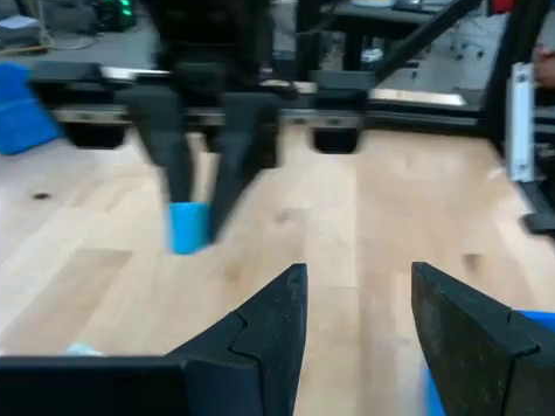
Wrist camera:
What's the end-to-end length of the light-blue eraser at (187, 213)? Use a full sentence.

A ruler laid along the light-blue eraser at (187, 213) would read about 2 centimeters.

Camera-to-light-blue eraser at (187, 213) range? Use a full sentence.

By my estimate, the light-blue eraser at (187, 213) is 16 centimeters from the camera.

